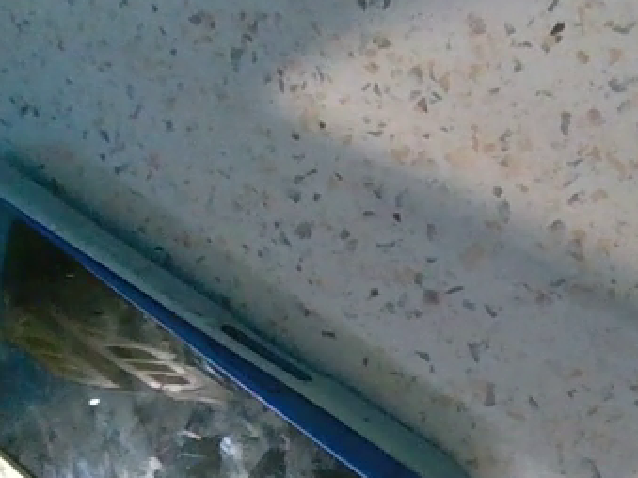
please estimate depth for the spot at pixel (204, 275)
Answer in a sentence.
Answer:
The distance from the camera to the spot at pixel (204, 275) comes out to 16.2 centimeters.
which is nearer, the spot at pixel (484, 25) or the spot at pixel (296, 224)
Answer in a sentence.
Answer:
Between the spot at pixel (484, 25) and the spot at pixel (296, 224), the one more in the foreground is the spot at pixel (484, 25).
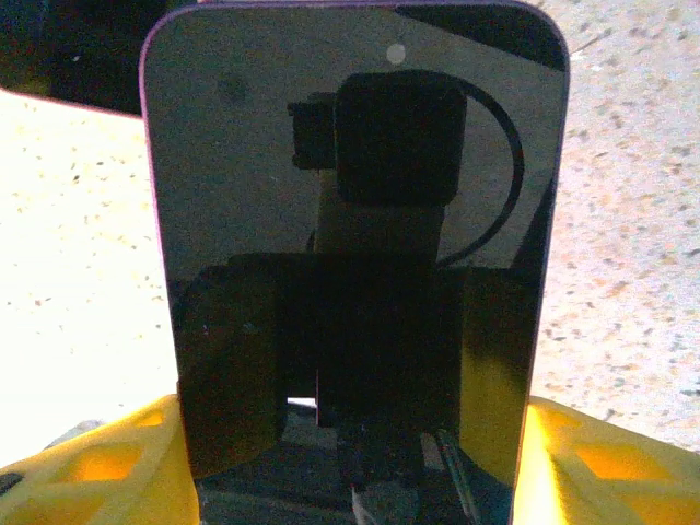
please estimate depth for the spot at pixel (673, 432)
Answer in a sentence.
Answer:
The distance from the camera to the spot at pixel (673, 432) comes out to 13.9 centimeters.
